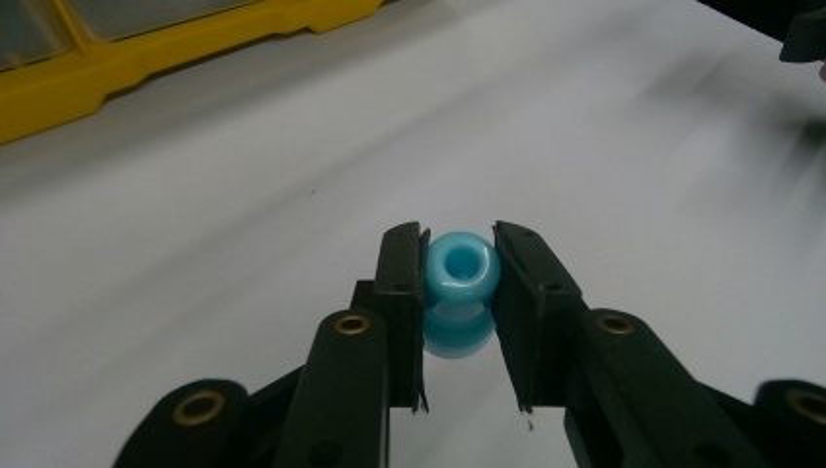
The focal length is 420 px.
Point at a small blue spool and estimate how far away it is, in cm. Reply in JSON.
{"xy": [462, 270], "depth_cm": 9.8}
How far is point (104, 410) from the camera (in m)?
0.142
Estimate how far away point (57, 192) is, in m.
0.186
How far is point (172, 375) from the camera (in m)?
0.151
